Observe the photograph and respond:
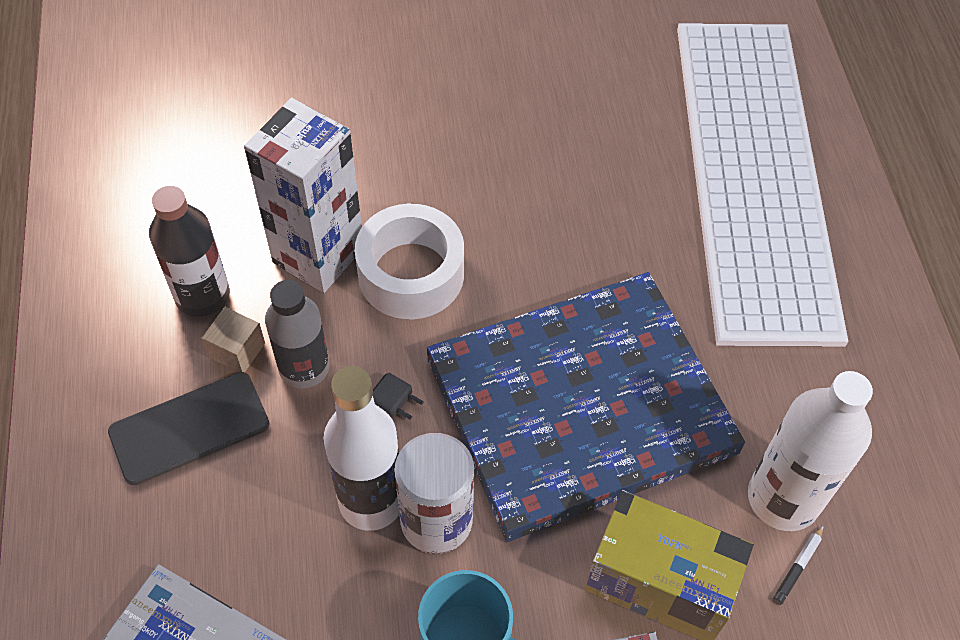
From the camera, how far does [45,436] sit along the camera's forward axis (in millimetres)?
1099

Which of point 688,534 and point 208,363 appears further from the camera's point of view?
point 208,363

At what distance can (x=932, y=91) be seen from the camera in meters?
2.201

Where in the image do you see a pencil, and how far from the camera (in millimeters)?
(798, 567), 1036 millimeters

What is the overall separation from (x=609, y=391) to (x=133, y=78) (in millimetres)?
667

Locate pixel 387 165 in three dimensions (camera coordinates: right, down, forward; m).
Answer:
(-0.102, -0.170, 1.273)

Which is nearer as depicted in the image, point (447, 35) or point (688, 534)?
point (688, 534)

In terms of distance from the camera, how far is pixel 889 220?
1.246 m

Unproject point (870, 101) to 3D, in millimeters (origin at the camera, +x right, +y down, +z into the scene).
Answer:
(737, -412, 2186)

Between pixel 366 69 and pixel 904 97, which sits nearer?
pixel 366 69

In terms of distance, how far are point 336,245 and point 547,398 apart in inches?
10.27

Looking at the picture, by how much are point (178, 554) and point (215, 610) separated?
73mm

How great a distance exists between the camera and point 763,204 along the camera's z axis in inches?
48.69

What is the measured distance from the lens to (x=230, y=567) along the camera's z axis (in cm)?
103.7

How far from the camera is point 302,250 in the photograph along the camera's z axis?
3.731 ft

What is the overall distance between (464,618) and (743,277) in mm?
450

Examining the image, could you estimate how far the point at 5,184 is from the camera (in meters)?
2.053

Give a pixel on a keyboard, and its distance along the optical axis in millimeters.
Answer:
(758,189), 1243 millimeters

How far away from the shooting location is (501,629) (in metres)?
1.008
